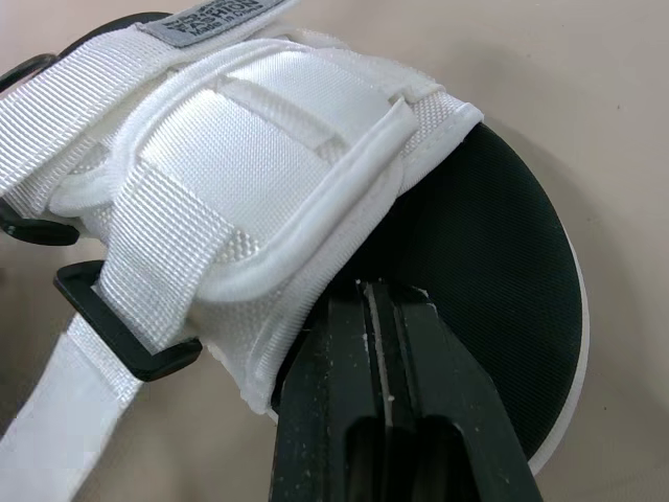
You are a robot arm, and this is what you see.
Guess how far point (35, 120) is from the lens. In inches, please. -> About 3.5 inches
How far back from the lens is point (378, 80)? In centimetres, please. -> About 9.2 centimetres
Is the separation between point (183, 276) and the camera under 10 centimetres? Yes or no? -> Yes
